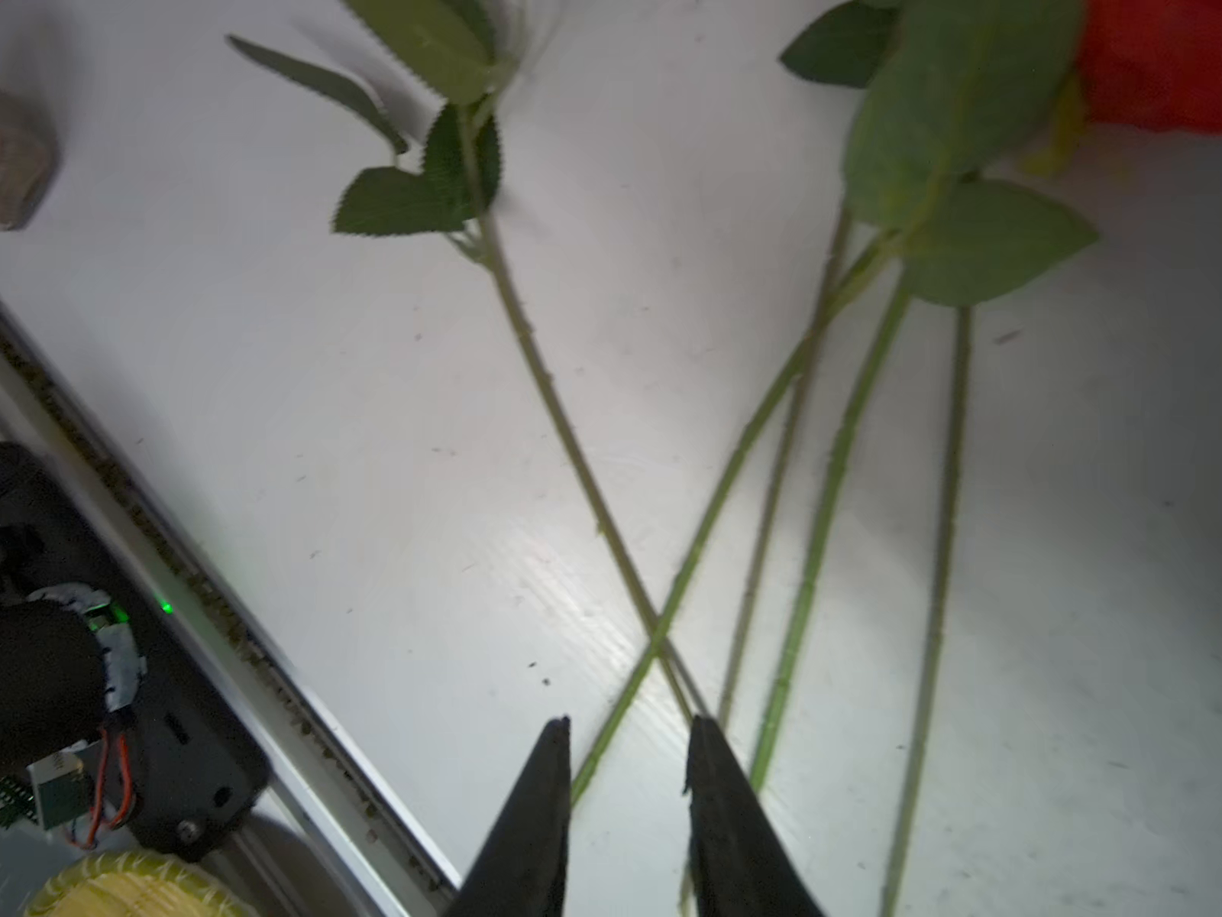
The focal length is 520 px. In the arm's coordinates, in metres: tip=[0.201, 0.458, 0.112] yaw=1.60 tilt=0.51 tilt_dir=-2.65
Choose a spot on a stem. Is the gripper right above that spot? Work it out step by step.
Stem: at (966, 313)
Where the gripper would land: (690, 590)
Gap right in the picture ≈ 0.092 m
Gap up in the picture ≈ 0.091 m
Picture right, in the arm's axes = (cos(yaw), sin(yaw)) = (cos(1.60), sin(1.60)) = (-0.029, 1.000)
Picture up, in the arm's axes = (-sin(yaw), cos(yaw)) = (-1.000, -0.029)
Move = gap right * picture right + gap up * picture up = 0.092 * (-0.029, 1.000) + 0.091 * (-1.000, -0.029) = (-0.094, 0.089) m
Target = tip + move = (0.201, 0.458) + (-0.094, 0.089) = (0.107, 0.547) m
Length of the move = sqrt((-0.094)^2 + 0.089^2) = 0.129 m
Lined up (within 0.02 m)? 0.129 >= 0.02, so no
